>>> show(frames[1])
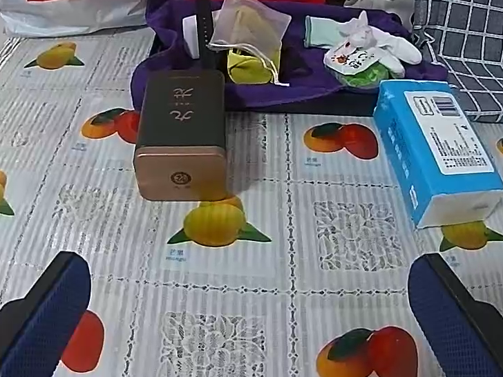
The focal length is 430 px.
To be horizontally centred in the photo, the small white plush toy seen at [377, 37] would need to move left.
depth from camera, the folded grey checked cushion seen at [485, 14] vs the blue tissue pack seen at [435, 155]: farther
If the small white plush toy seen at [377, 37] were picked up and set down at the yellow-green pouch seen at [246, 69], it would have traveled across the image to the left.
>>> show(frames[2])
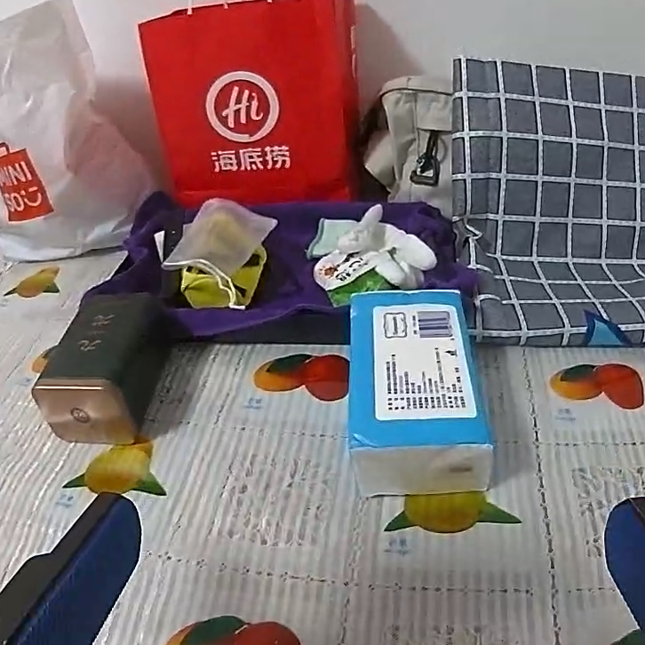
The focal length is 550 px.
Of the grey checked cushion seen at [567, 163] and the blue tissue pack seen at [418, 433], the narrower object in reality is the blue tissue pack.
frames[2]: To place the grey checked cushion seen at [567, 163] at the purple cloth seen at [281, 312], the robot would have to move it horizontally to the left in the image.
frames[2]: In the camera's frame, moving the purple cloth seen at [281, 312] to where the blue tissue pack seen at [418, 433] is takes 4.1 inches right, 3.2 inches down and 5.0 inches back.
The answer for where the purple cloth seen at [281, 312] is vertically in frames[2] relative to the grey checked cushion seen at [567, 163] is down.
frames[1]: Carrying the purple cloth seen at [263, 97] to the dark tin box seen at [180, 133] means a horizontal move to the left in the frame.
